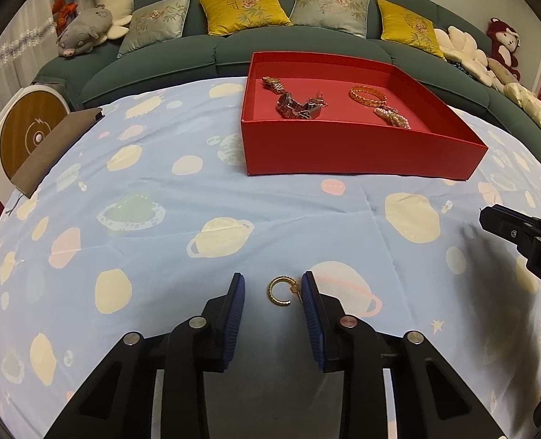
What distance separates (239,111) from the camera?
0.796 ft

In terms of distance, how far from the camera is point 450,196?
6.45 inches

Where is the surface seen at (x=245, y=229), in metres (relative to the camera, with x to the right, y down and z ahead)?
(-0.016, 0.007, 0.147)

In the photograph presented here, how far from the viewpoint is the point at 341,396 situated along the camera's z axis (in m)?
0.085

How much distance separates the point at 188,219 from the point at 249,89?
13.9 centimetres

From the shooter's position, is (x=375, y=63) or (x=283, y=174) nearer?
(x=283, y=174)

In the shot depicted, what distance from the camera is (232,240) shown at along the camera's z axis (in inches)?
5.62

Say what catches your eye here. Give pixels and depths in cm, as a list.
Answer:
- red box (346, 155): 16.0 cm
- tablecloth (164, 205): 16.1 cm

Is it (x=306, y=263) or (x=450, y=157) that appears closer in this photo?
(x=306, y=263)

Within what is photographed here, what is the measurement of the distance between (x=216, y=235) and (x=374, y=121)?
0.736 feet

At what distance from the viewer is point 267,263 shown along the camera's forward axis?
133 millimetres

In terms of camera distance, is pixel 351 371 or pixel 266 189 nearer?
pixel 351 371

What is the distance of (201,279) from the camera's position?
0.127 metres

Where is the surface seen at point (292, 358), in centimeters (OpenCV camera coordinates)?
(1.1, 7.2, 10.0)

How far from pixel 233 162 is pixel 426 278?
0.580 feet

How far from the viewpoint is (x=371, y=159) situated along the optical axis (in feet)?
0.533

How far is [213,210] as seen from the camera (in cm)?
15.8
